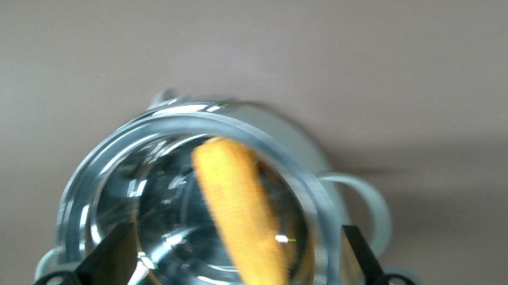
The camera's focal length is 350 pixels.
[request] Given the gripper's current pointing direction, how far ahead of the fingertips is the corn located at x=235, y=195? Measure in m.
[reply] 0.125 m from the fingertips.
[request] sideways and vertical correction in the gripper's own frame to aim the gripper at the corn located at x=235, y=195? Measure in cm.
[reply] It's 1.2 cm to the left and 2.9 cm down in the gripper's frame.
